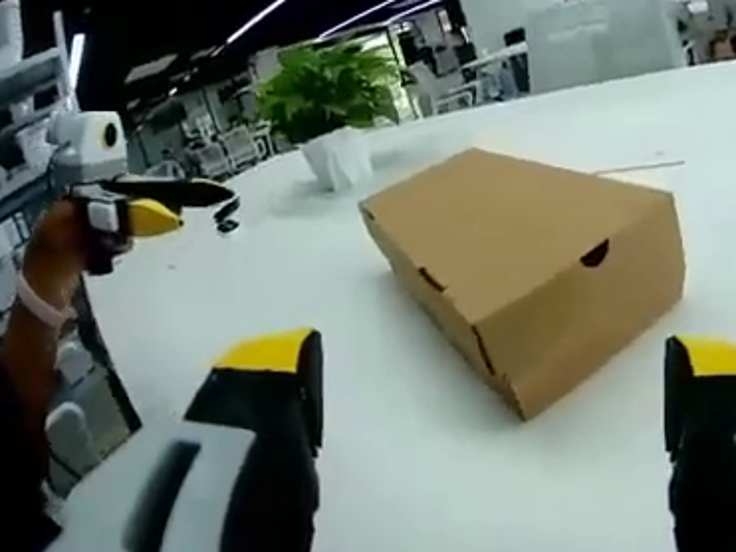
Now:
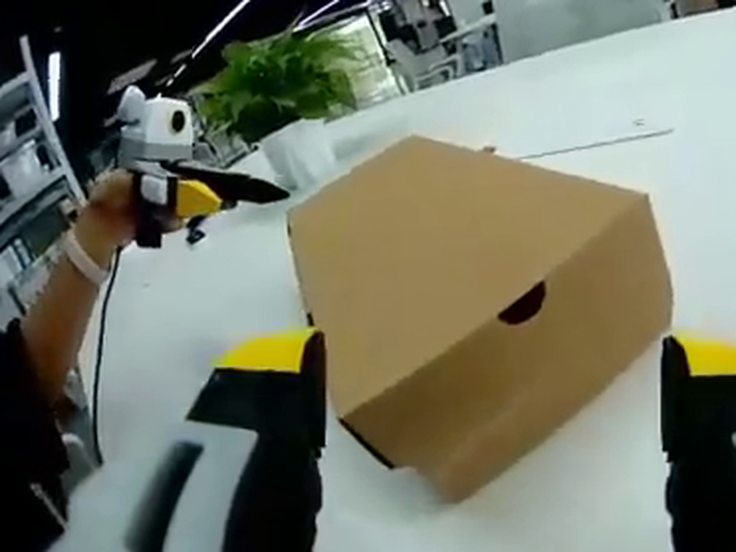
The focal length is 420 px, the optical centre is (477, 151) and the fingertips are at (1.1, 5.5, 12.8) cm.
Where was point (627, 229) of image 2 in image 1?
[656, 215]
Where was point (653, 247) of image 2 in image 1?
[674, 231]
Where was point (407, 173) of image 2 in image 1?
[472, 177]
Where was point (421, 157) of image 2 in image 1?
[483, 163]
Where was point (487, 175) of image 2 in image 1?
[539, 177]
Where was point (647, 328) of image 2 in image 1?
[666, 295]
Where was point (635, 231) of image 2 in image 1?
[660, 219]
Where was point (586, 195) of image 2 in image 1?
[625, 193]
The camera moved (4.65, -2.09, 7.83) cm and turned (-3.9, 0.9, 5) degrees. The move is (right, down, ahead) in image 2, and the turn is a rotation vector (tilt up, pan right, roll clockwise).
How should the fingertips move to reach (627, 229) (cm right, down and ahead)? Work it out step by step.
Match in image 1: (656, 215)
Lens distortion: small
Without the rotation = (656, 215) rotated by (3.9, -0.9, -5) degrees = (651, 170)
Parallax in y = 170 - 229 = -59 px
Pixels from centre = 170 - 151 = 19 px
Depth = (focal length * move down - pixels from centre * move ahead) / parallax = (420 * (-2.09) - 19 * 7.83) / (-59) = (-877.8 - 148.77) / (-59) = -1026.57 / (-59) = 17.4 cm
Right of the camera: about 6.7 cm
Down from the camera: about 3.4 cm
Offset = (right, down, depth) - fingertips = (6.7, 3.4, 17.4) - (1.1, 5.5, 12.8) = (5.6, -2.1, 4.6) cm
Between the fingers? no
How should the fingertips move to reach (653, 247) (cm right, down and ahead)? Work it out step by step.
Match in image 1: (674, 231)
Lens distortion: significant, but it mostly cancels in the depth
Without the rotation = (674, 231) rotated by (3.9, -0.9, -5) degrees = (669, 184)
Parallax in y = 184 - 247 = -63 px
Pixels from centre = 184 - 151 = 33 px
Depth = (focal length * move down - pixels from centre * move ahead) / parallax = (420 * (-2.09) - 33 * 7.83) / (-63) = (-877.8 - 258.39) / (-63) = -1136.19 / (-63) = 18.0 cm
Right of the camera: about 8.3 cm
Down from the camera: about 4.5 cm
Offset = (right, down, depth) - fingertips = (8.3, 4.5, 18.0) - (1.1, 5.5, 12.8) = (7.2, -1.0, 5.2) cm
Between the fingers? no
